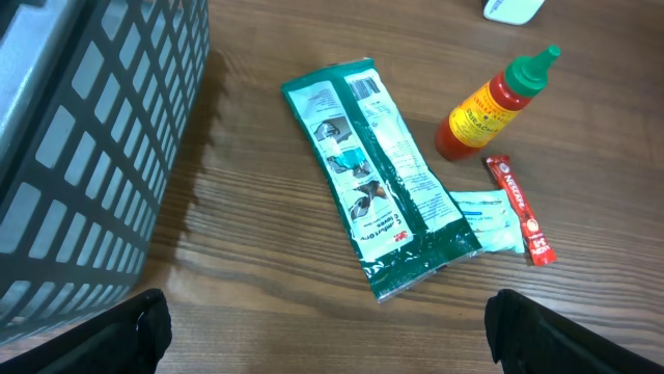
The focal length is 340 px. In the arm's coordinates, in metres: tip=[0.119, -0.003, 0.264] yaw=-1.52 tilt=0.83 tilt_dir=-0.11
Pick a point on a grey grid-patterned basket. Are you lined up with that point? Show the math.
Grey grid-patterned basket: at (88, 159)
Spot straight below the gripper: (285, 312)
Error right in the image ≈ -0.124 m
Error up in the image ≈ 0.078 m
Image right, in the arm's axes = (cos(yaw), sin(yaw)) = (cos(-1.52), sin(-1.52)) = (0.051, -0.999)
Image up, in the arm's axes = (-sin(yaw), cos(yaw)) = (0.999, 0.051)
Move = error right * image right + error up * image up = -0.124 * (0.051, -0.999) + 0.078 * (0.999, 0.051) = (0.072, 0.128) m
Goal = tip + move = (0.119, -0.003) + (0.072, 0.128) = (0.191, 0.125) m
Length of the move = sqrt(0.072^2 + 0.128^2) = 0.147 m
Lined up (within 0.02 m)? 0.147 >= 0.02, so no
